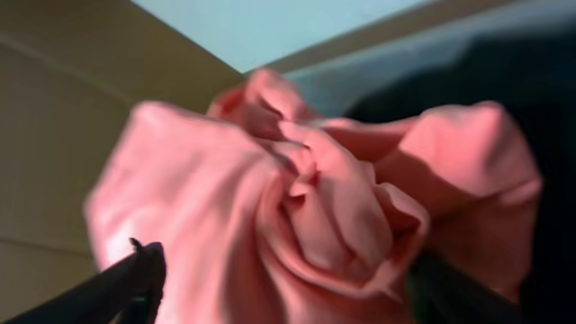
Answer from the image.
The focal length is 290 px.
Q: my fingertips and the dark garment near 517,72, less than 640 millimetres apart?
A: Yes
